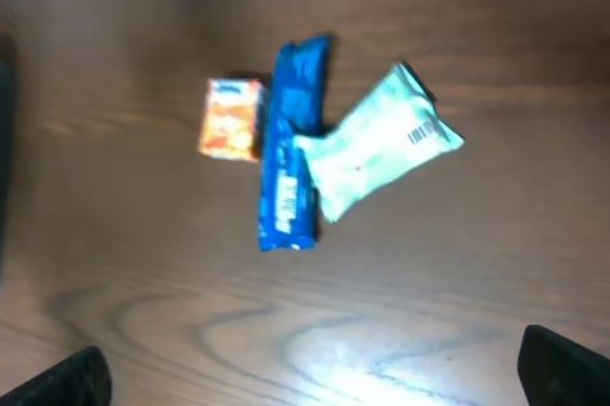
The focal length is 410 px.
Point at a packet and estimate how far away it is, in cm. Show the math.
Position in the image: (390, 135)
Endpoints: (311, 175), (431, 103)
Span in pixels = sqrt((431 - 311)**2 + (175 - 103)**2) = 140 px
Physical span ~ 11.5 cm
Depth = focal length * physical span / span in pixels = 410 * 11.5 / 140 = 33.7 cm
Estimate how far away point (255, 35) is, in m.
0.409
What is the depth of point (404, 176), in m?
0.353
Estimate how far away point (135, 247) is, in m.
0.452
